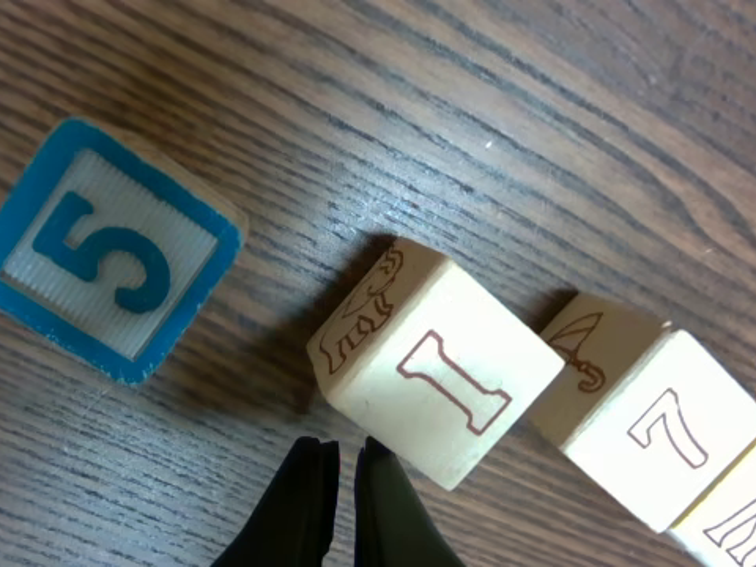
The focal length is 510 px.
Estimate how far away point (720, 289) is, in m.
0.12
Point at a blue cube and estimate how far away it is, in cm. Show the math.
Position in the image: (100, 260)
Edges: (14, 189), (196, 311)
Apparent size = sqrt((196 - 14)^2 + (311 - 189)^2) = 219 px
True size: about 3.0 cm
Depth = focal length * true size / apparent size = 510 * 3.0 / 219 = 7.0 cm
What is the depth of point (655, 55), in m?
0.11
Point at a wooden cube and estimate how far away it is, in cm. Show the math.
Position in the image: (432, 364)
Edges: (350, 296), (506, 431)
Apparent size = sqrt((506 - 350)^2 + (431 - 296)^2) = 206 px
True size: about 3.7 cm
Depth = focal length * true size / apparent size = 510 * 3.7 / 206 = 9.2 cm
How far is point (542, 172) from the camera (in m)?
0.11
